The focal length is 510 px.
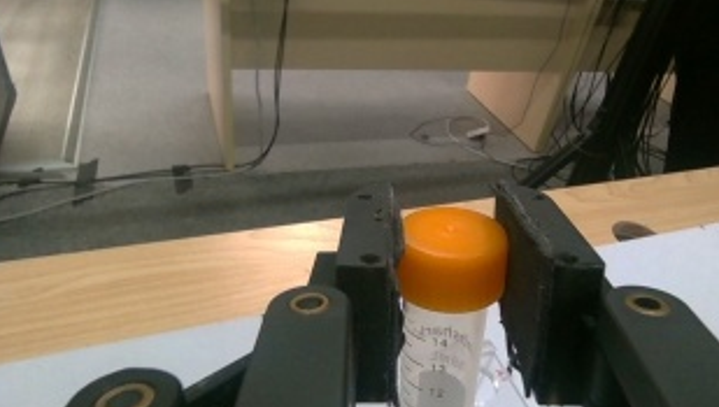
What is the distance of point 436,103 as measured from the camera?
7.162 ft

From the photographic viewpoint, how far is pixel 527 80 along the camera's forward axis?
6.090 feet

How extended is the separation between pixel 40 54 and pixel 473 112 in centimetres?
178.2

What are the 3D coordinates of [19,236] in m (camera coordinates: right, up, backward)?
(-0.827, -0.081, -1.281)

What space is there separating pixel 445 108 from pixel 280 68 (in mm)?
941

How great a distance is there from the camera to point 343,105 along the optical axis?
2063 millimetres

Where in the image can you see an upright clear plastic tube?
(436,394)

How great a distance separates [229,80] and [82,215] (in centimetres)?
52.8

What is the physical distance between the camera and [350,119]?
6.466 feet

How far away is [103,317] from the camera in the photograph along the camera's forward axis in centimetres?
31.8

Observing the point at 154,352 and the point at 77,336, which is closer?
the point at 154,352

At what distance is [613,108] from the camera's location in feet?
4.631

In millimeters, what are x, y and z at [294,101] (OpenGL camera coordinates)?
(-254, 406, -2045)

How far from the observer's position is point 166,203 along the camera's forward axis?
1442 mm

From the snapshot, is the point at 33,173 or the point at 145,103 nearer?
the point at 33,173

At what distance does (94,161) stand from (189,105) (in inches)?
17.94

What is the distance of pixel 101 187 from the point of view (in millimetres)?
1465

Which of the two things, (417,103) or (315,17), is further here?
(417,103)
